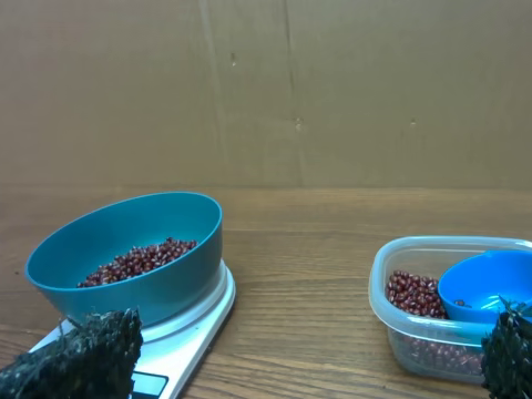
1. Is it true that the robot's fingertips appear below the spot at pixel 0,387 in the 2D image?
No.
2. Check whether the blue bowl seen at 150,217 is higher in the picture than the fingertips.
Yes.
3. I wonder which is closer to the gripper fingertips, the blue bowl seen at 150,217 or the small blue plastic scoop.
The small blue plastic scoop.
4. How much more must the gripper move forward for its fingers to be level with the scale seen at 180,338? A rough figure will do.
161 millimeters.
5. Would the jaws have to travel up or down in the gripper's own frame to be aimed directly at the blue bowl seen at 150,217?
Down.
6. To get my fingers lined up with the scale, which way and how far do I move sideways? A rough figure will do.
Left 122 millimeters.
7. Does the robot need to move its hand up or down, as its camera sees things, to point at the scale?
Down.
